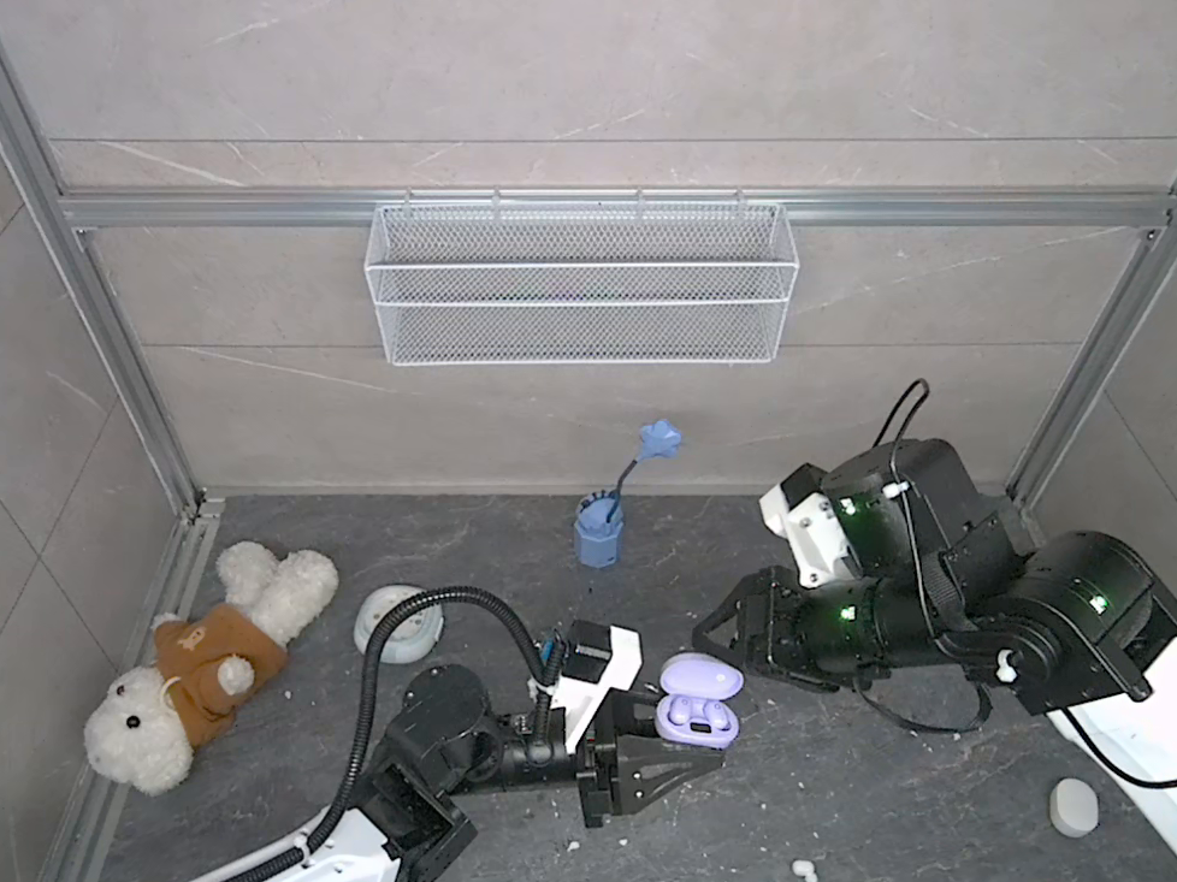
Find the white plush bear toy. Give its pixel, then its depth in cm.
(273, 597), 98.6 cm
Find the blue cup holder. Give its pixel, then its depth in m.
(601, 515), 1.088 m
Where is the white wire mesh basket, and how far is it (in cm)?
(555, 295), 89.8 cm
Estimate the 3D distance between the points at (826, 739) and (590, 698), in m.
0.501
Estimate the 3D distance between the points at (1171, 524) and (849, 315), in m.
0.429
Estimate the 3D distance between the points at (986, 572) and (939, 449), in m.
0.069
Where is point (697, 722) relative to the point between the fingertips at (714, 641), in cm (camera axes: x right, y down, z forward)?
-1.6, 5.5, -2.4
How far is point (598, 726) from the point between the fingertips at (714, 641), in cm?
10.7
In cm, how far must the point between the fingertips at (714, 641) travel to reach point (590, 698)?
11.5
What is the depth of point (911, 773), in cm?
96.5
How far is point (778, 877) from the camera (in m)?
0.889
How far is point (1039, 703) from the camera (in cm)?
43.6
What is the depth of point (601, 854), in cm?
90.5
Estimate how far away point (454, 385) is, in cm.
113.4
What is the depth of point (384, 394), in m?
1.145
